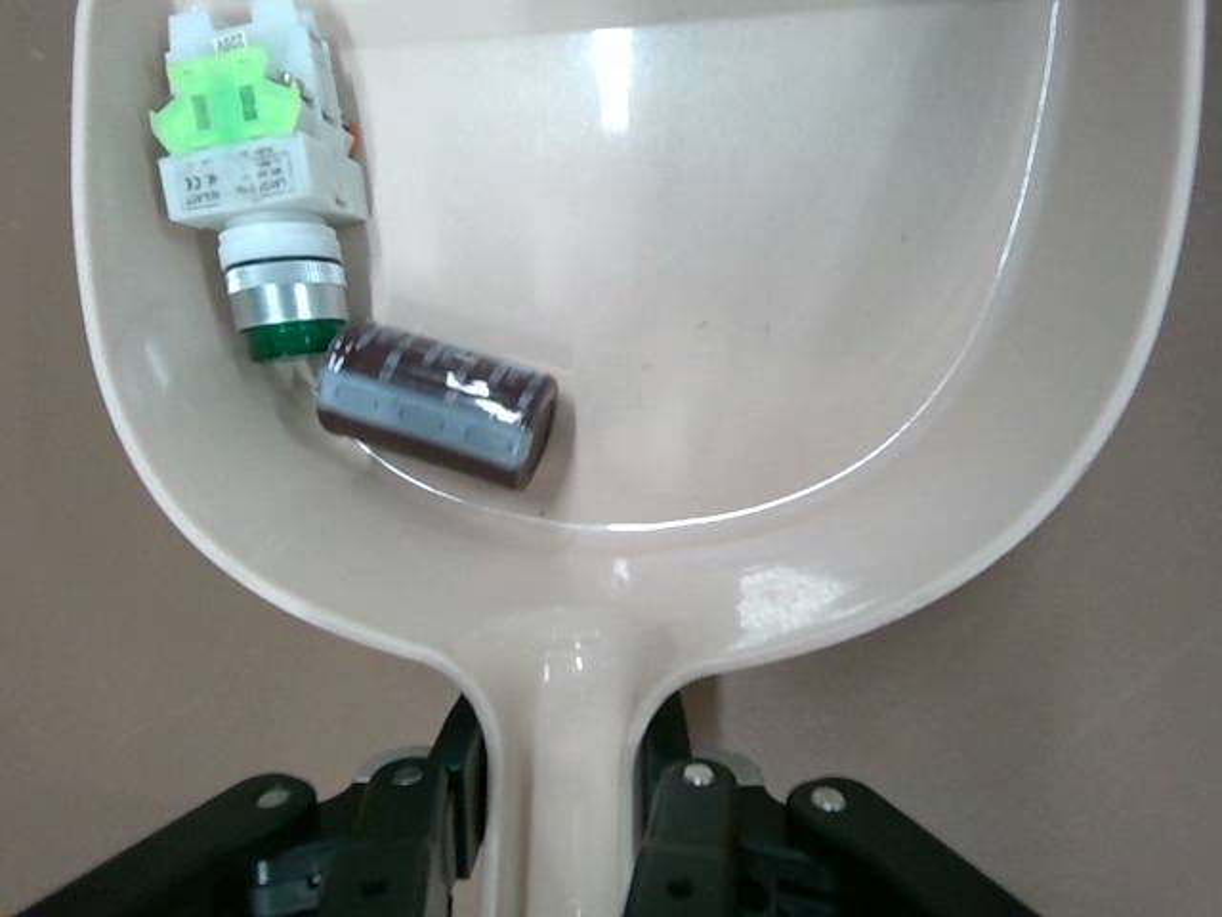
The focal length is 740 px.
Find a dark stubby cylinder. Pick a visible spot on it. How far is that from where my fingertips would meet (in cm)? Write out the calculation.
Where the fingertips would meet: pixel (570, 746), depth ≈ 16.4 cm
Dark stubby cylinder: pixel (438, 405), depth ≈ 18.3 cm
Ahead = object depth - fingertip depth = 18.3 - 16.4 = 1.9 cm
Right of the fingertips ≈ -3.4 cm
Down from the fingertips ≈ -7.7 cm
Distance = sqrt(ahead^2 + right^2 + down^2) = sqrt(1.9^2 + (-3.4)^2 + (-7.7)^2) = 8.6 cm
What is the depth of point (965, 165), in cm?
17.8
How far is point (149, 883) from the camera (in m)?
0.092
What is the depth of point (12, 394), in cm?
23.2
